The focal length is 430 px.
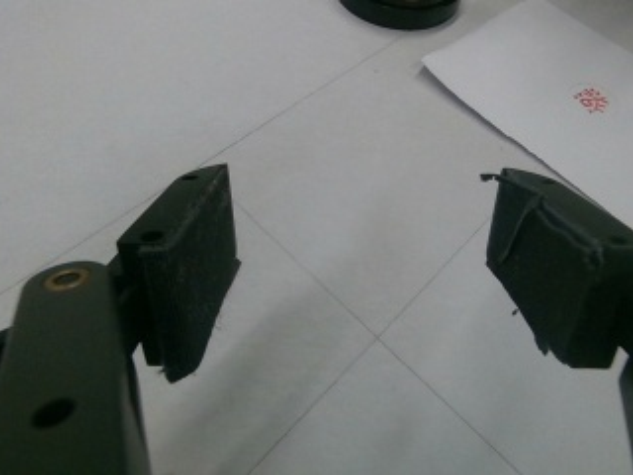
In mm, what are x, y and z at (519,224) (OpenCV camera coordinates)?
(46, -3, 95)

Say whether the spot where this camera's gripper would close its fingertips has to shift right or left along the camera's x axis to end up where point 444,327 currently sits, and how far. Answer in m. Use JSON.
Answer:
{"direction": "right", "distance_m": 0.033}

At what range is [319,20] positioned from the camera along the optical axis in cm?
21.5

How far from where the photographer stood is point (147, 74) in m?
0.189

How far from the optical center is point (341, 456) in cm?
11.9

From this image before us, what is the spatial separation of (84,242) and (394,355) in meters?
0.109

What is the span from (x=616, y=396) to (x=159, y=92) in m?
0.203

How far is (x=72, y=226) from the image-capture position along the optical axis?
15.0cm

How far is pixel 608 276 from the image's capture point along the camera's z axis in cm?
7.1

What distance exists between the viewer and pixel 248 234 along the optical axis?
0.152m

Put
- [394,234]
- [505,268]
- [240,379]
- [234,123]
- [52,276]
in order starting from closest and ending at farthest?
1. [52,276]
2. [505,268]
3. [240,379]
4. [394,234]
5. [234,123]

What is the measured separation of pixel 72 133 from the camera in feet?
0.558

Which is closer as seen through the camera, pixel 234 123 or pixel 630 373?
pixel 630 373

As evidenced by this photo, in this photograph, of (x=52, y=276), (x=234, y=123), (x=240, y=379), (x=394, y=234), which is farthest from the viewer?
(x=234, y=123)

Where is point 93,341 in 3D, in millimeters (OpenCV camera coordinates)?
(-32, 15, 63)

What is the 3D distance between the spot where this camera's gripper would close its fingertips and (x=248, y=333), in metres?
0.054

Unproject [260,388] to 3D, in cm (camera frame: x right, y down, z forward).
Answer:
(-1.6, 4.4, 12.7)

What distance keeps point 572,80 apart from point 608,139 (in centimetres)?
3.8

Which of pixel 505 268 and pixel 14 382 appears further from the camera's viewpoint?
pixel 505 268

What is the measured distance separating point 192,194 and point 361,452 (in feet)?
0.274

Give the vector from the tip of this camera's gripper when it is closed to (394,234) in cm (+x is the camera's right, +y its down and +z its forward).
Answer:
(1.9, 0.3, 4.8)

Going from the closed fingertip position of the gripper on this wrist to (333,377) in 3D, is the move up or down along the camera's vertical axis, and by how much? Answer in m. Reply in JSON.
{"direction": "down", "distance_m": 0.047}

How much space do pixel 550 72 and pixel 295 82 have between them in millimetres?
125

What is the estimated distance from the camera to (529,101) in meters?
0.193

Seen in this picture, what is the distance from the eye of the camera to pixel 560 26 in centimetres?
22.4

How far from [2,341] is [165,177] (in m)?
0.100

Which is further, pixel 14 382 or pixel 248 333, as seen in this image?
pixel 248 333
